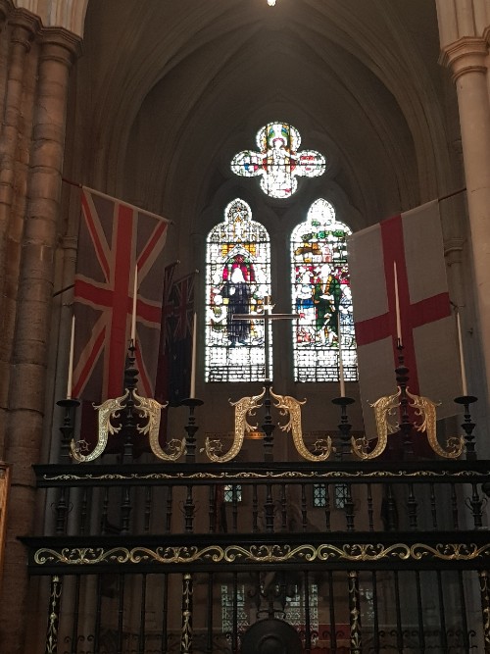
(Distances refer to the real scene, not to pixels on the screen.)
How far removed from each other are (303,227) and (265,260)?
100 centimetres

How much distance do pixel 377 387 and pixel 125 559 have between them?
14.7ft

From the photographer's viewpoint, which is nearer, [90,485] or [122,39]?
[90,485]

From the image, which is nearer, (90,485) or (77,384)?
(90,485)

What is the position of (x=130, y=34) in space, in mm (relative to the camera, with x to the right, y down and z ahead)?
(-1756, -4491, 14211)

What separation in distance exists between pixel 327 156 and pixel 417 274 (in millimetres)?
8274

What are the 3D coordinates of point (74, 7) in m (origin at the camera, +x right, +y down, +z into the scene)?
(-1.66, -3.12, 9.02)

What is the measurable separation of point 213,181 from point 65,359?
6133 mm

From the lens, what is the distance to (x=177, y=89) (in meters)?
16.1

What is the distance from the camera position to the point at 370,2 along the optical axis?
14430 millimetres

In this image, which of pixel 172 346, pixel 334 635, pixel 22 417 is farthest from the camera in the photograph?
pixel 172 346

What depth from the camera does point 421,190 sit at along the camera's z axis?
1438 cm

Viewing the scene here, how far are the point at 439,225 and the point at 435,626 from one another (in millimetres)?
6760

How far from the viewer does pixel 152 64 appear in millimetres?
14781

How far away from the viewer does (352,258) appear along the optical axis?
31.2 ft

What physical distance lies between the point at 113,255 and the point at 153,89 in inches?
303

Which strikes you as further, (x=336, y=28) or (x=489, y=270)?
(x=336, y=28)

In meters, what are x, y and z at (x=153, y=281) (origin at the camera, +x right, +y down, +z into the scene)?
(-0.94, -0.46, 9.47)

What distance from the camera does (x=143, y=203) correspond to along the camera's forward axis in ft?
50.6

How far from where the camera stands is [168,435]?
14500mm

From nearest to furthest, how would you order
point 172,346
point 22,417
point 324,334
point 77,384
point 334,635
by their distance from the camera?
point 334,635, point 22,417, point 77,384, point 172,346, point 324,334

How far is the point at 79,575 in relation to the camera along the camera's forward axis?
6.05 meters

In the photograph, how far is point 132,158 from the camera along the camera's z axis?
620 inches
